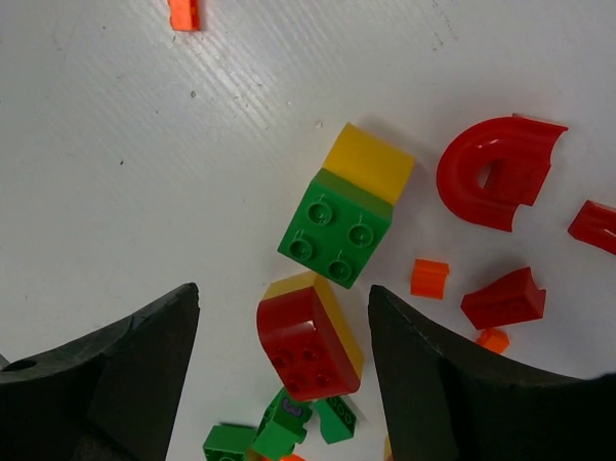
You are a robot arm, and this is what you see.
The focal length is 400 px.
Under the convention that brightness falls off with distance from the lens in a depth image, which object shows up more dimly, the green studded plastic brick at pixel <336, 417> or the green block at pixel <336, 229>? Answer: The green studded plastic brick.
To make the green studded plastic brick at pixel <336, 417> as far from the camera as the green block at pixel <336, 229>, which way would the green studded plastic brick at pixel <336, 417> need to move, toward the camera or away from the camera? Answer: Toward the camera.
